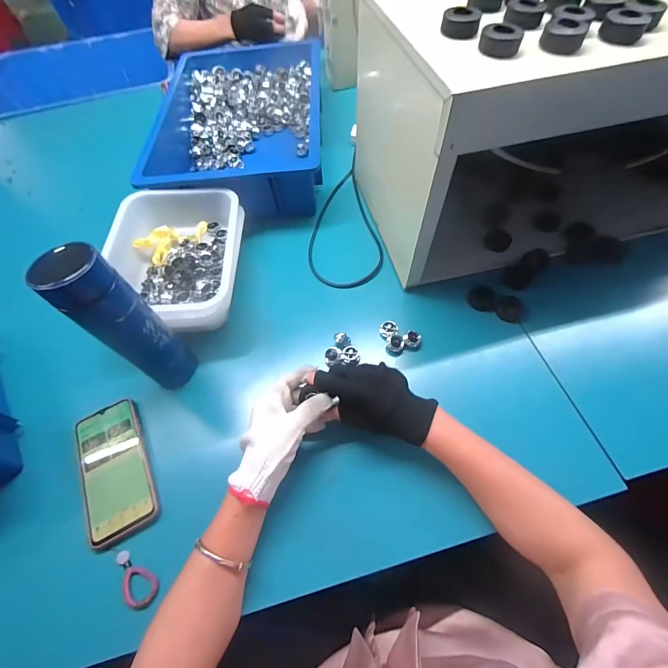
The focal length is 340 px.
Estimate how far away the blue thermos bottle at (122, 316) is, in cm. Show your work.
Opposite edges: (43, 253), (194, 374)
Physical size across the view ≈ 23.0 cm
Size in the image = √((194 − 43)² + (374 − 253)²) = 193 px
Depth = focal length × physical size / size in the image = 340 × 23.0 / 193 = 40.5 cm
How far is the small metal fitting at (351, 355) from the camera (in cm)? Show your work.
Opposite edges: (339, 356), (360, 356)
Physical size across the view ≈ 2.9 cm
Size in the image = 360 − 339 = 21 px
Depth = focal length × physical size / size in the image = 340 × 2.9 / 21 = 47.0 cm
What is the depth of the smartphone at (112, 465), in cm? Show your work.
Opposite edges: (101, 409), (126, 537)
Physical size across the view ≈ 16.5 cm
Size in the image = √((126 − 101)² + (537 − 409)²) = 130 px
Depth = focal length × physical size / size in the image = 340 × 16.5 / 130 = 43.2 cm
